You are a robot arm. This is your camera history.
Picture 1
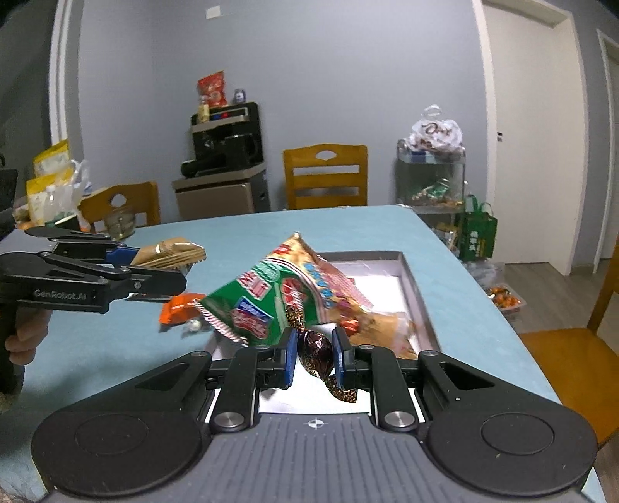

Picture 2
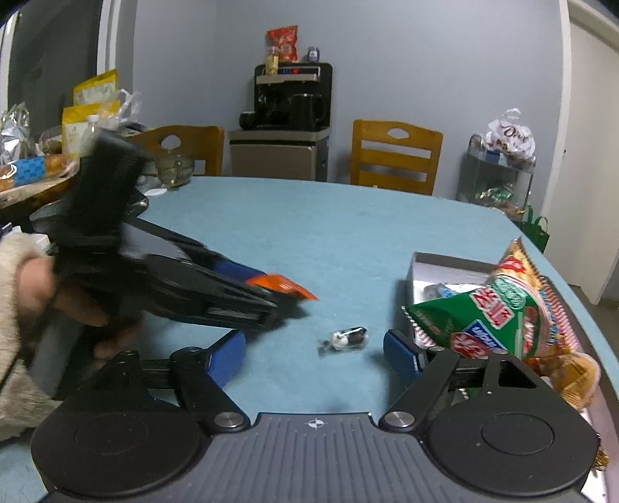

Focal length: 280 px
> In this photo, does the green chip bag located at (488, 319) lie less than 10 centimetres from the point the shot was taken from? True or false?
False
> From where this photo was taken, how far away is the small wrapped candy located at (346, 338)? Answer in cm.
24 centimetres
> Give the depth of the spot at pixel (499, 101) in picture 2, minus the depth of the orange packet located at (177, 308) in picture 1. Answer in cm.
79 centimetres
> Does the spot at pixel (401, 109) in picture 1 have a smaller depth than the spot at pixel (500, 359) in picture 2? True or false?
False
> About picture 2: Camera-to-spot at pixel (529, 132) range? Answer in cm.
101 centimetres
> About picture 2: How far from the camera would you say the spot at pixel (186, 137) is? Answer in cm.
76 centimetres
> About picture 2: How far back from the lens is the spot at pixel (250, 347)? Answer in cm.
24 centimetres
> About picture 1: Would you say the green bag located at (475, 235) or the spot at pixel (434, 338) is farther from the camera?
The green bag located at (475, 235)
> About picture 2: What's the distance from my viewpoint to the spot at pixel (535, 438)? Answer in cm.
4 centimetres
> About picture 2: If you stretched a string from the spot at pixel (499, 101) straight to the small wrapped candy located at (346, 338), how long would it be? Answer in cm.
158 centimetres
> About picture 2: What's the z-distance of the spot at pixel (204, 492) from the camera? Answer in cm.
3 centimetres
